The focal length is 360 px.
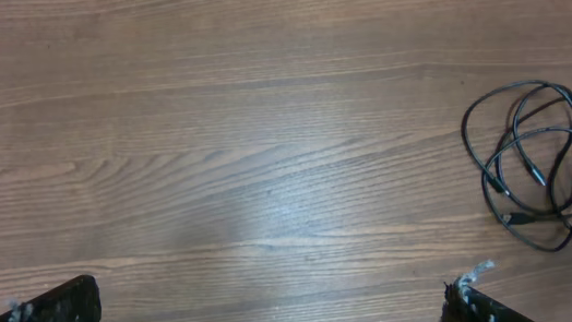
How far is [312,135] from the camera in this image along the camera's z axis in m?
0.479

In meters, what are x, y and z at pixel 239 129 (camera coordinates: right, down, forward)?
(-0.062, -0.041, 0.470)

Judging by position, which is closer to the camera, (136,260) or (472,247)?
(136,260)

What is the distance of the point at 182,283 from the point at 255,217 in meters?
0.118

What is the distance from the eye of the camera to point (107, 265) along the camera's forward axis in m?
0.412

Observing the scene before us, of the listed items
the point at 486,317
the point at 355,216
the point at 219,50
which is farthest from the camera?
the point at 219,50

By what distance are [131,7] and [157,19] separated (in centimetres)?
4.1

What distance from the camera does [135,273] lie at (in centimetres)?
41.3

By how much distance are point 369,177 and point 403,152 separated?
6.1 centimetres

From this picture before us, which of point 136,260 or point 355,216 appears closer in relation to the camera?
point 136,260

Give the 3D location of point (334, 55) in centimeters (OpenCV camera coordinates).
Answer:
(6.8, -15.0, 51.0)

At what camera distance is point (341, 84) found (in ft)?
1.644

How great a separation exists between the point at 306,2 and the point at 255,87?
154 millimetres

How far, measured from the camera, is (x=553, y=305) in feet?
1.526

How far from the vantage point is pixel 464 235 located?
47.2cm

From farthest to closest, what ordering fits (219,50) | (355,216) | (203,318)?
(219,50) > (355,216) > (203,318)

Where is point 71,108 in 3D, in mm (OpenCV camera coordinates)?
(-277, -68, 450)

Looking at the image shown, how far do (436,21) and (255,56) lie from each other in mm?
278

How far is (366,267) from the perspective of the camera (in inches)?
17.63

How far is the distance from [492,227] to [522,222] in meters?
0.041

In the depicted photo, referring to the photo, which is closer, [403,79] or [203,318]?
[203,318]

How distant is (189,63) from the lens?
1.583 feet

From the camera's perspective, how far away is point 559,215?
48.9 cm
